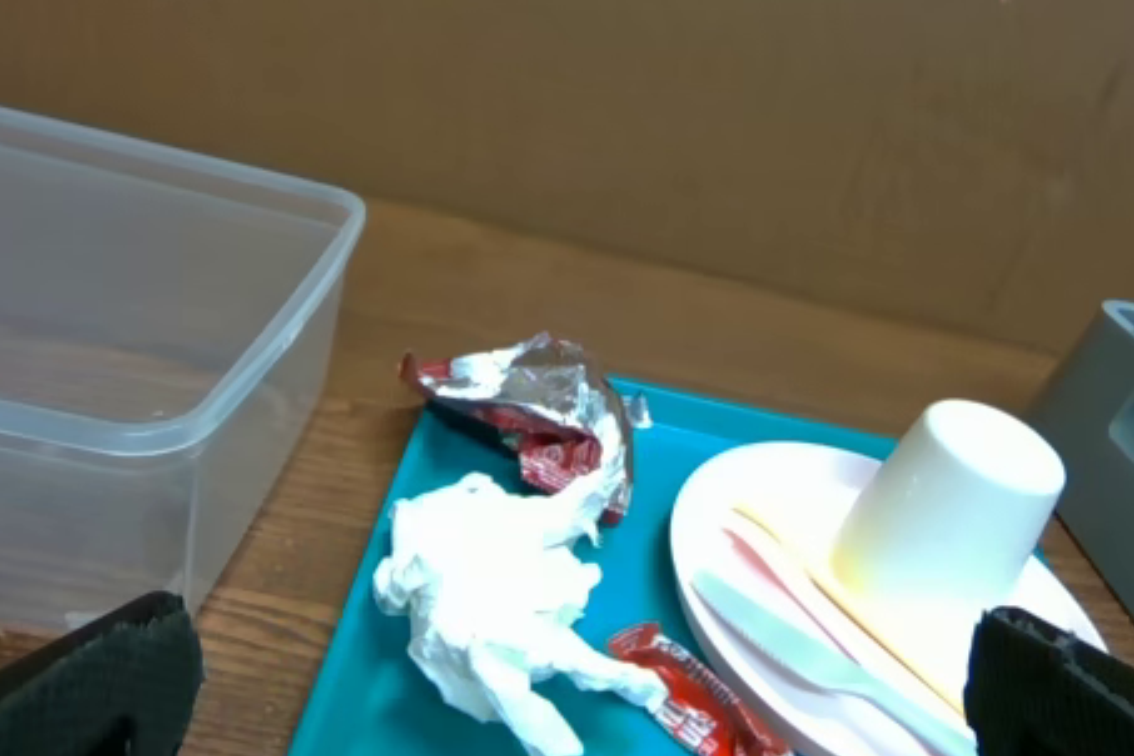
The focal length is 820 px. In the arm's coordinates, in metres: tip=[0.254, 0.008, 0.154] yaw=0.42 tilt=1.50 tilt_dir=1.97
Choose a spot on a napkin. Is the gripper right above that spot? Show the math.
Napkin: pixel (496, 612)
Spot straight below the gripper: below the picture
Error right in the picture ≈ 0.004 m
Error up in the picture ≈ 0.114 m
Picture right, in the arm's axes = (cos(yaw), sin(yaw)) = (cos(0.42), sin(0.42)) = (0.913, 0.408)
Picture up, in the arm's axes = (-sin(yaw), cos(yaw)) = (-0.408, 0.913)
Move = error right × picture right + error up × picture up = 0.004 × (0.913, 0.408) + 0.114 × (-0.408, 0.913) = (-0.043, 0.106) m
Goal = tip + move = (0.254, 0.008) + (-0.043, 0.106) = (0.211, 0.114) m
Length of the move = √((-0.043)² + 0.106²) = 0.114 m
Lined up (within 0.02 m)? 0.114 ≥ 0.02, so no
